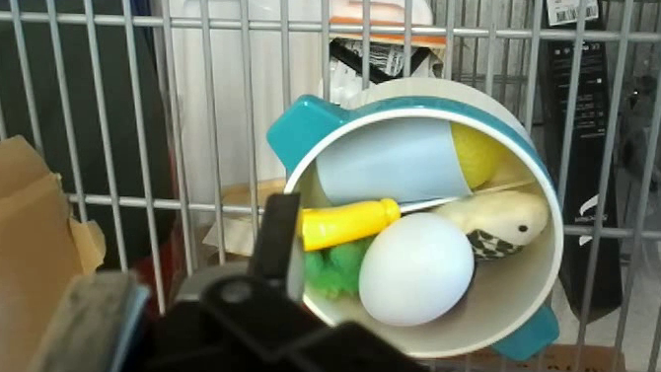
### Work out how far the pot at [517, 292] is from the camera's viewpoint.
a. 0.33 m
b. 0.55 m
a. 0.33 m

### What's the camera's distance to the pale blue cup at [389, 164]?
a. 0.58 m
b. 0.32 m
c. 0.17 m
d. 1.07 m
b. 0.32 m

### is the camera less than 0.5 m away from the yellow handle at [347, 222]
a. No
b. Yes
b. Yes

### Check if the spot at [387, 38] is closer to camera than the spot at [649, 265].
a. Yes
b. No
a. Yes

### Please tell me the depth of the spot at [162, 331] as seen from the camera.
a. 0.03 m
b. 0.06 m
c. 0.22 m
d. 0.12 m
d. 0.12 m

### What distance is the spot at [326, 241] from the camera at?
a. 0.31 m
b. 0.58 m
a. 0.31 m

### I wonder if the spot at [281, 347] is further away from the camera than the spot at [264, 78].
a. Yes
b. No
b. No

